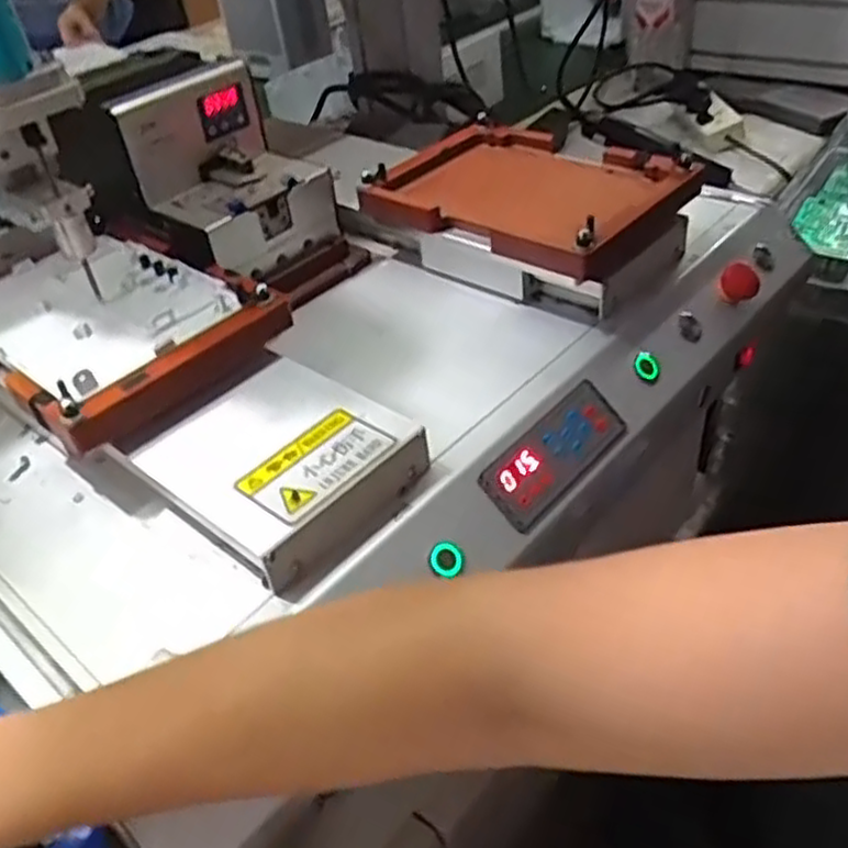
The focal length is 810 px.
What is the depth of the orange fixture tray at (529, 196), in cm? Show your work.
Edges: (374, 174), (665, 232)
Real span ≈ 23.5 cm
Apparent span = √((665 - 374)² + (232 - 174)²) = 297 px
Distance = focal length × real span / apparent span = 810 × 23.5 / 297 = 64.1 cm
